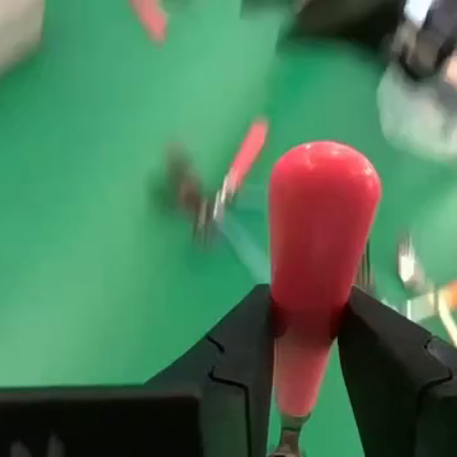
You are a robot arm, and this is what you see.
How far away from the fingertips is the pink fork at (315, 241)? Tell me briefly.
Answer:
The gap from the gripper tips to the pink fork at (315, 241) is around 37 millimetres.
